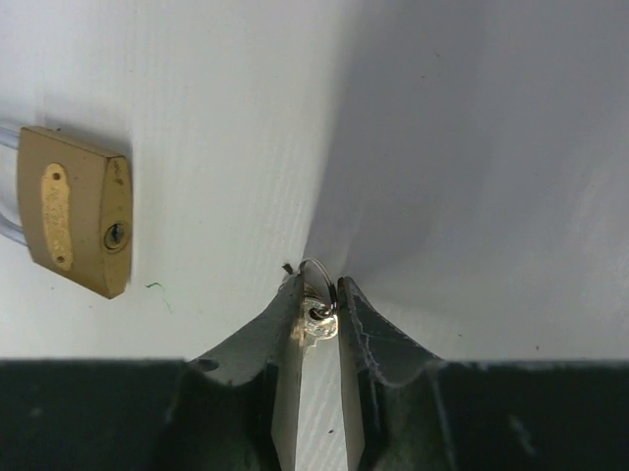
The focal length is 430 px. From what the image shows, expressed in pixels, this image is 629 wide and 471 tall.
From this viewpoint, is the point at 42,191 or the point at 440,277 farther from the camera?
the point at 42,191

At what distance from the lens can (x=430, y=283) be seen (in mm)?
142

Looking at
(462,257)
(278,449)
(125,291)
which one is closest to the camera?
(278,449)

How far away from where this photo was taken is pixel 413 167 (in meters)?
0.13

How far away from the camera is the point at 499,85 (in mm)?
116

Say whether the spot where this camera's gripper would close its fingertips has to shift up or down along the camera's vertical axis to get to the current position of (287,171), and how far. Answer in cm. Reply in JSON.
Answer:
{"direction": "up", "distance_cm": 4.0}

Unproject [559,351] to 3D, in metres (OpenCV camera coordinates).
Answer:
(0.078, 0.037, 0.132)

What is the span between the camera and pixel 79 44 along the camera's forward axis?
17.2 cm

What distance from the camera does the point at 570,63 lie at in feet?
0.35

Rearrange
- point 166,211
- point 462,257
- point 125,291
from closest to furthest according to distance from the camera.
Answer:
point 462,257 < point 166,211 < point 125,291

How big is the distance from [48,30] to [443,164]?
16.8 cm

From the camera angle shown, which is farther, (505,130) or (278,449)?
(505,130)

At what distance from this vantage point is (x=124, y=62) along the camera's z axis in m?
0.17

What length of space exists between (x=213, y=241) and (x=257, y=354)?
10.1 centimetres

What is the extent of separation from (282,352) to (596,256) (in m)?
0.10

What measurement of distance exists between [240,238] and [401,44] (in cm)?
9.1

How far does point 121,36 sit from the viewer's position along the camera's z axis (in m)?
0.16

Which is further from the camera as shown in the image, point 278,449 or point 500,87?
point 500,87

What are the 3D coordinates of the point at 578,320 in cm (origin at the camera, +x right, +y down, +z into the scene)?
(8.0, 2.6, 12.6)

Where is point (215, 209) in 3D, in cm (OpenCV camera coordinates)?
(-3.9, -1.0, 16.9)

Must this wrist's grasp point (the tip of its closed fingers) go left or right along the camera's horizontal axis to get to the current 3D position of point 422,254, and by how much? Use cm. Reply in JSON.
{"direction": "right", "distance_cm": 3.4}

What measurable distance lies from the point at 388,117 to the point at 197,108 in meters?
0.07

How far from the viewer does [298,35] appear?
135 mm

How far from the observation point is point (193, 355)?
202 mm

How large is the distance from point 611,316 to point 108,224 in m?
0.18

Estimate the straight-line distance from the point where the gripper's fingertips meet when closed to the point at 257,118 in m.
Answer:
0.06

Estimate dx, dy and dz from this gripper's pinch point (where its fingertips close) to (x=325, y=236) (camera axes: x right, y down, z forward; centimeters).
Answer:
(0.2, -1.7, 0.3)
